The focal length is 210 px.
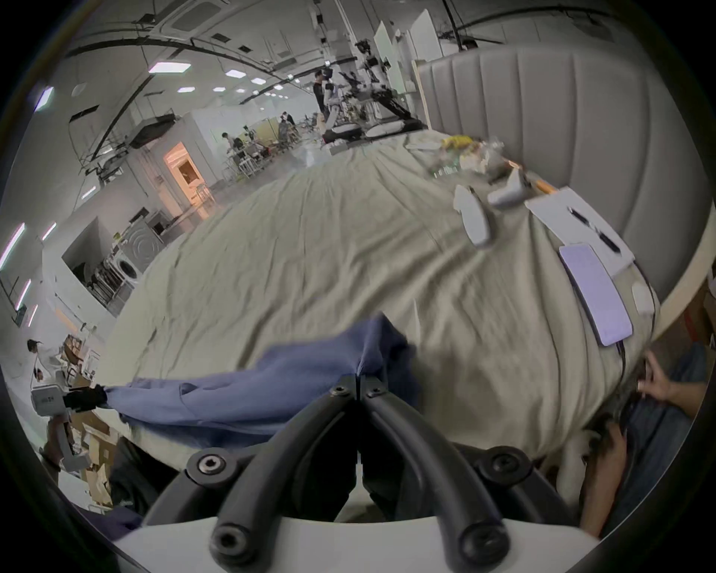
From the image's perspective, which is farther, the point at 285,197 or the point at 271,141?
the point at 271,141

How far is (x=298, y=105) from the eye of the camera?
463.1 cm

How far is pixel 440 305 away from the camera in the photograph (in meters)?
0.24

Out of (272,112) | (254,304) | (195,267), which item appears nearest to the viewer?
(254,304)

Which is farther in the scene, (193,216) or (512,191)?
(193,216)

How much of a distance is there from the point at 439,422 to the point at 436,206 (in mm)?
360

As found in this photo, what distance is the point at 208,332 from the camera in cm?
32.8

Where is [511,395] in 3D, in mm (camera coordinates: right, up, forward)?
(147, -104, 151)

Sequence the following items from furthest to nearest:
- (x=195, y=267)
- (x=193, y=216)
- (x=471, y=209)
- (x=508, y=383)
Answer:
(x=193, y=216) > (x=195, y=267) > (x=471, y=209) > (x=508, y=383)

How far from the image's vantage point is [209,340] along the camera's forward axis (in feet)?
1.03

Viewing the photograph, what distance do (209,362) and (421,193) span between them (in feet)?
1.71

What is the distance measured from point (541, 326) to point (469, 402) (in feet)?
0.40

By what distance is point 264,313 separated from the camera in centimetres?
31.5

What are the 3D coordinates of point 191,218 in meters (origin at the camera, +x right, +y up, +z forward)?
(-4.198, 1.721, 4.081)

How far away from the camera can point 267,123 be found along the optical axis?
15.668 feet

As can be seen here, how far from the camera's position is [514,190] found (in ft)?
1.02

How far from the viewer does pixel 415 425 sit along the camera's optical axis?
0.06 m

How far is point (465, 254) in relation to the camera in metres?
0.28

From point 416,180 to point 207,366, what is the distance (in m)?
0.58

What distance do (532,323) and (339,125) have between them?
4.22 m

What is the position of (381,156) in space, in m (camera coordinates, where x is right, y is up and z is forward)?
(0.083, 0.465, 0.666)

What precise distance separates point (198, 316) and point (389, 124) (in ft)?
8.87

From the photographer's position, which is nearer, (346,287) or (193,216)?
(346,287)
